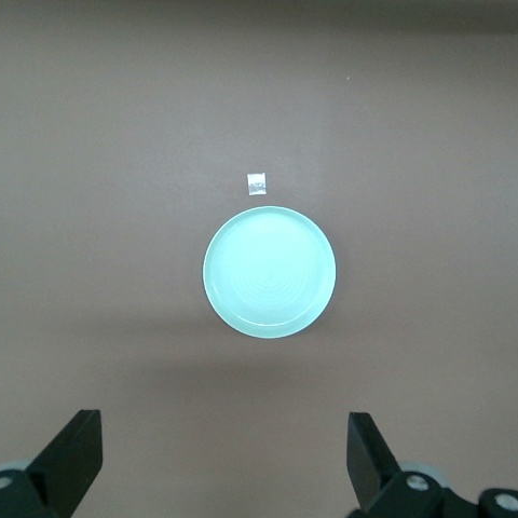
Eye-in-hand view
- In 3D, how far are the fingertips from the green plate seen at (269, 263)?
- Approximately 0.437 meters
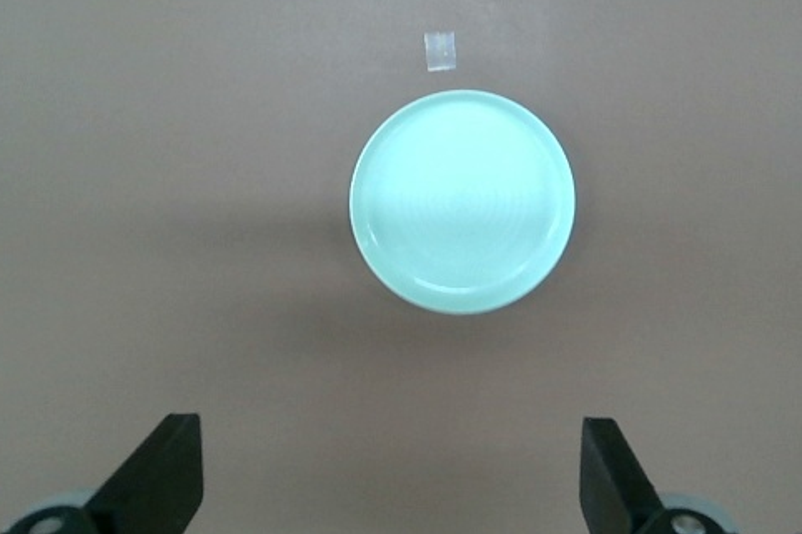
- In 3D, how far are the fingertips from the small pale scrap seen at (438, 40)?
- Approximately 0.404 meters
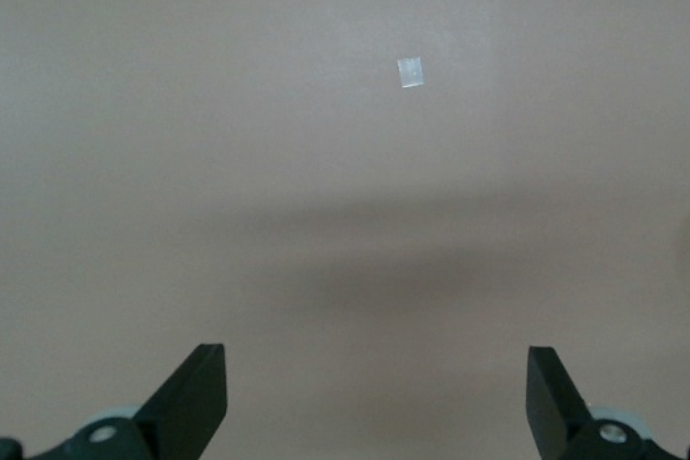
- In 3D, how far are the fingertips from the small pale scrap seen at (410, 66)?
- Approximately 0.422 meters
